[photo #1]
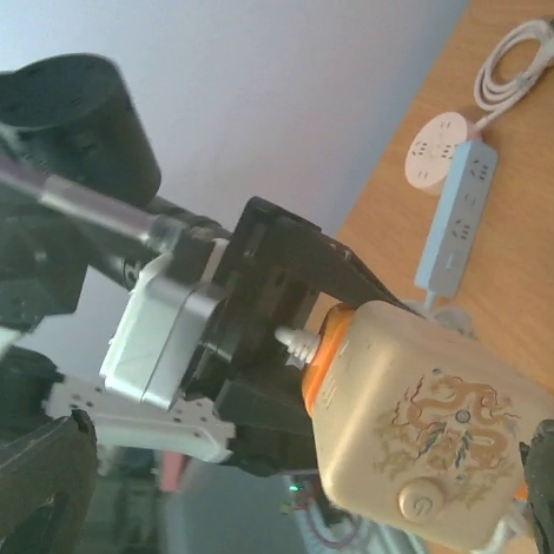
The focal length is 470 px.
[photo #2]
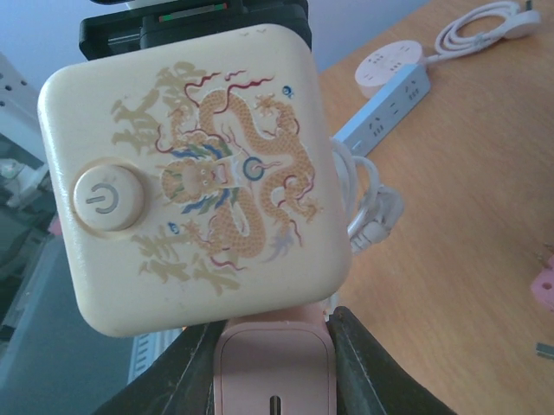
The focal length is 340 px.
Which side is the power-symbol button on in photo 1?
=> right
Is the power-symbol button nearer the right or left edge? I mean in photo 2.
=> left
